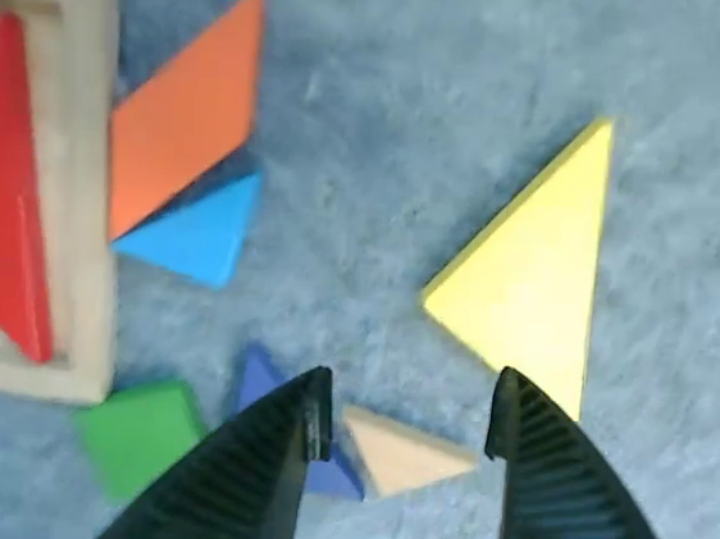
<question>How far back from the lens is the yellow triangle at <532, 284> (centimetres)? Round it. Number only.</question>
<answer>16</answer>
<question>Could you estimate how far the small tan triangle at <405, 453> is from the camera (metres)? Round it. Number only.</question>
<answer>0.18</answer>
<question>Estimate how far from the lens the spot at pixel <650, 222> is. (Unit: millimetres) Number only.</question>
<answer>165</answer>
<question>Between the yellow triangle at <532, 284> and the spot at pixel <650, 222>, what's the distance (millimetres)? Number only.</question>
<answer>39</answer>
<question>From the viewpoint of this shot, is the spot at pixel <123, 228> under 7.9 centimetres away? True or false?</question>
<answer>False.</answer>
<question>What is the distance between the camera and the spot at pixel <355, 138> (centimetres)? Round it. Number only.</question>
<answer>16</answer>
